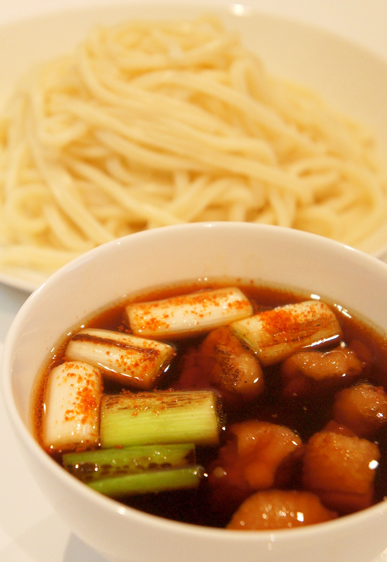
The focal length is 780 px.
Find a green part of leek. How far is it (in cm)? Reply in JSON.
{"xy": [127, 460], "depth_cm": 21.7}
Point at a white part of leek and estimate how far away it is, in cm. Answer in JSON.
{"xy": [188, 313], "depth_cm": 27.5}
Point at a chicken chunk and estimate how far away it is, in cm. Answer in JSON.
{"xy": [279, 511], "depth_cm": 19.9}
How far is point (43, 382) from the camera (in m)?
0.236
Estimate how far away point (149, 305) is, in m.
0.274
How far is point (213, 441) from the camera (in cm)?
23.0
